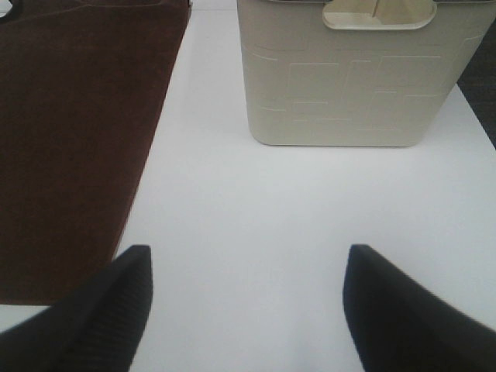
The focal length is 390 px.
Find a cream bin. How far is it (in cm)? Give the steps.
Location: (349, 77)
Opposite edges: (243, 73), (461, 73)
Size in the image = 461 − 243 = 218 px
Real size ≈ 21.0 cm
Depth = focal length × real size ÷ size in the image = 390 × 21.0 ÷ 218 = 37.6 cm
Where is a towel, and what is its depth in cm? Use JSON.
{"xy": [78, 140], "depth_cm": 47.6}
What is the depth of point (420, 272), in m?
0.373
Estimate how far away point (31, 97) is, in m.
0.524
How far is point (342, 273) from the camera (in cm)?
37.3
